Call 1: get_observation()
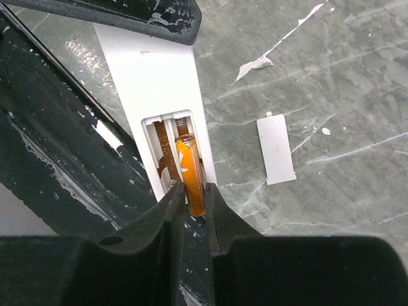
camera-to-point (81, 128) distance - 0.249 m
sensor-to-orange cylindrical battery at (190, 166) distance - 0.141 m
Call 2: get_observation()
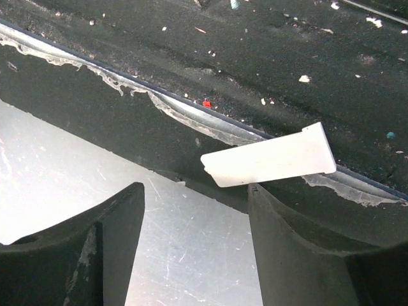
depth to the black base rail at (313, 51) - 0.108 m
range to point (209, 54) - 0.123 m
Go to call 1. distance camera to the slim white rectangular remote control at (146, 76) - 0.113 m
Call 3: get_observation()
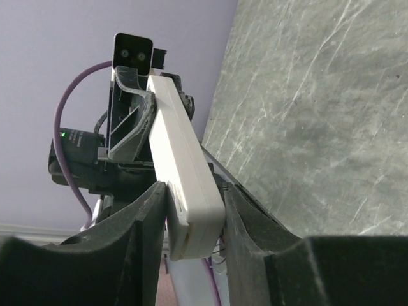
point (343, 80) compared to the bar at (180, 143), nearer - the bar at (180, 143)
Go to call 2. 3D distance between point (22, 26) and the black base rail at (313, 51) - 0.151 m
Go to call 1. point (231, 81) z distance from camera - 0.232 m
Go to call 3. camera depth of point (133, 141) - 0.212 m
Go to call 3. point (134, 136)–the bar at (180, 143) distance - 0.066 m
